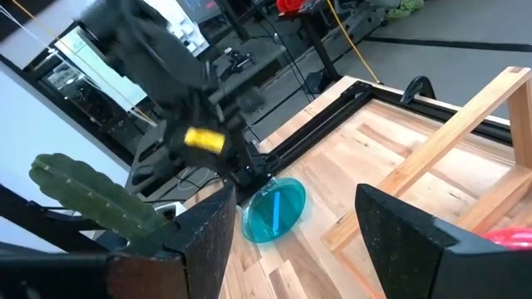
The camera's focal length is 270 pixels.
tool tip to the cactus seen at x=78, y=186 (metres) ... 0.426
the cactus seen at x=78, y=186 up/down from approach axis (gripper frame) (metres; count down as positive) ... 0.139
